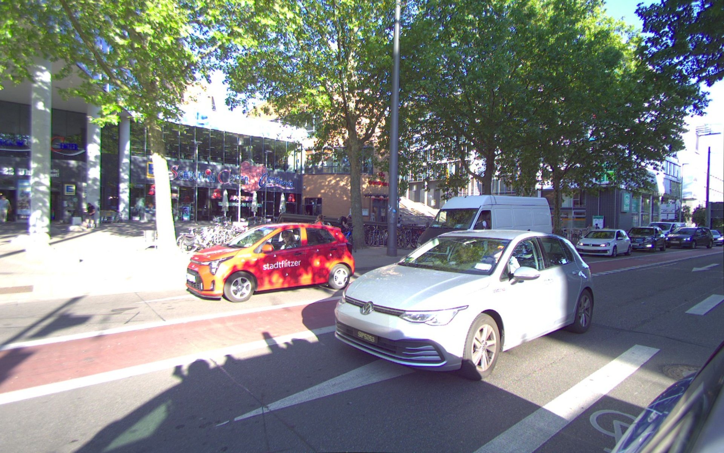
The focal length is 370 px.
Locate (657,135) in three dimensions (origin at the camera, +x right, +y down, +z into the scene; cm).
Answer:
(2103, -582, 2622)

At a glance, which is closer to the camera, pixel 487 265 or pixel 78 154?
pixel 487 265

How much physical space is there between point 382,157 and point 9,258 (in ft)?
48.3

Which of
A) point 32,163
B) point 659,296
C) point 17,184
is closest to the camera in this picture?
point 659,296

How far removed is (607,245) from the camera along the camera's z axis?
62.4ft

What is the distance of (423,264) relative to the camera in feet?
15.4

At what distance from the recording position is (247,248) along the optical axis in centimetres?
729

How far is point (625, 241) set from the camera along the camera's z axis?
19.8 metres

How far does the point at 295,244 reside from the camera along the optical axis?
8208 millimetres

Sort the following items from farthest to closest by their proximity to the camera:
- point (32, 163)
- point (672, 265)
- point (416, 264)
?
point (32, 163)
point (672, 265)
point (416, 264)

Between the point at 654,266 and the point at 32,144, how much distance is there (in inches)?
1151

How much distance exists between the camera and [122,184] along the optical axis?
3406cm

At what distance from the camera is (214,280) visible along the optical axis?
6987 millimetres

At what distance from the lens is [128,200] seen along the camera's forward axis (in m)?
35.2

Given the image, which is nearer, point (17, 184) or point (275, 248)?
point (275, 248)

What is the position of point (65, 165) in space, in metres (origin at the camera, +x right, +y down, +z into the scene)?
(-22.22, -4.12, 28.54)

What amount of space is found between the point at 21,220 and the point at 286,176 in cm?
2442

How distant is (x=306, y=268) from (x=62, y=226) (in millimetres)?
26510

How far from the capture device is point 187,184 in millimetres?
38451

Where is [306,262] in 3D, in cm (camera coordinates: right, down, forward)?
(-110, 83, 801)

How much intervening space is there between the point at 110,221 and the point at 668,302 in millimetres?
36041

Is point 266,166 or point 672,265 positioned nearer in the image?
point 672,265

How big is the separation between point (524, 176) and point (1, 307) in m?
39.9
